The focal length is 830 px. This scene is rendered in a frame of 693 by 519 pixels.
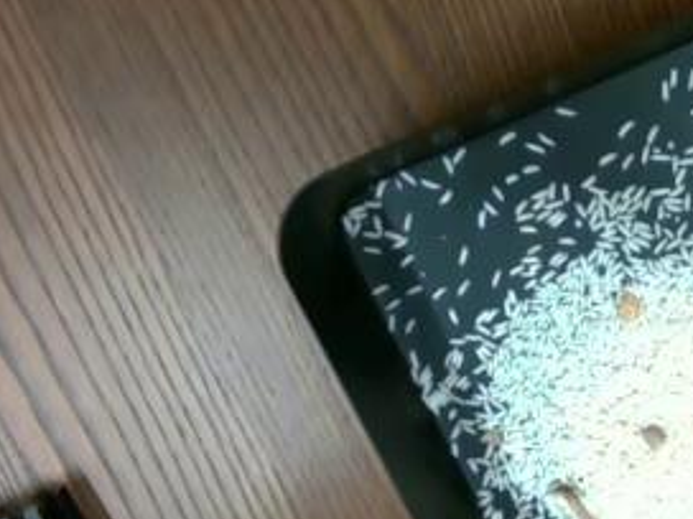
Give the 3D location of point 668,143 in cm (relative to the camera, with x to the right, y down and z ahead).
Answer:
(11.0, -4.1, 27.1)

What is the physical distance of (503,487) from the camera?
1.031 feet

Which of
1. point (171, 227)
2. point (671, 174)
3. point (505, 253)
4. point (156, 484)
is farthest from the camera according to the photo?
point (156, 484)

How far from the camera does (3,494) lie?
371mm

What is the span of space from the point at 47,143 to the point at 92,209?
27 mm

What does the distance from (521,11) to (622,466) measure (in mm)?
170

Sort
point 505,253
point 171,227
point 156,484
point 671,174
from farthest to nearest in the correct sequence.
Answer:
1. point 156,484
2. point 171,227
3. point 505,253
4. point 671,174

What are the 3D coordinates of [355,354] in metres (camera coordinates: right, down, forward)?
(0.004, 0.035, 0.309)

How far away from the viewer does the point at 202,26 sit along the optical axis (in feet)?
0.99

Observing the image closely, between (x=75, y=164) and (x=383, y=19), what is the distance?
124mm

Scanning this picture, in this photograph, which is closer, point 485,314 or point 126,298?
point 485,314

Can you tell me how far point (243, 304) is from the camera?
324 mm

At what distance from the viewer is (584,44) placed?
0.27m

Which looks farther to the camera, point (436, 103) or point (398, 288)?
point (398, 288)

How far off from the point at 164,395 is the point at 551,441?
5.95 inches

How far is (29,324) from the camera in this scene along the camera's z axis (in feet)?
1.14

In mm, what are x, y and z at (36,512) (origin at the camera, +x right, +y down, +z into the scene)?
(-119, 101, 354)

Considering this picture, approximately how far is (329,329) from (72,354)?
0.11m

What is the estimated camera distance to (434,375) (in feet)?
1.02

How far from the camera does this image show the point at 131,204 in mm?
325

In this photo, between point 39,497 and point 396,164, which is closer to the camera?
point 396,164

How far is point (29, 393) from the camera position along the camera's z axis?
35.6cm

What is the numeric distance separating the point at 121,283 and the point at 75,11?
3.77 inches
